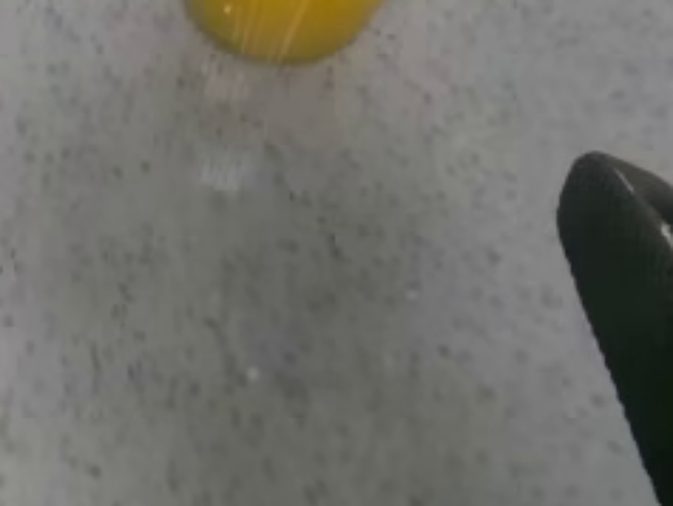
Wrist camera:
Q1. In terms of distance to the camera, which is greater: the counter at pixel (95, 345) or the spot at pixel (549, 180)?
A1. The spot at pixel (549, 180) is further.

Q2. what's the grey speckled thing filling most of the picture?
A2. it looks like a countertop or a similar flat surface.

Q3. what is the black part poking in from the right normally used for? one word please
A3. gripping

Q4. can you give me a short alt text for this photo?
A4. shiny yellow object and black gripper tip over speckled grey surface

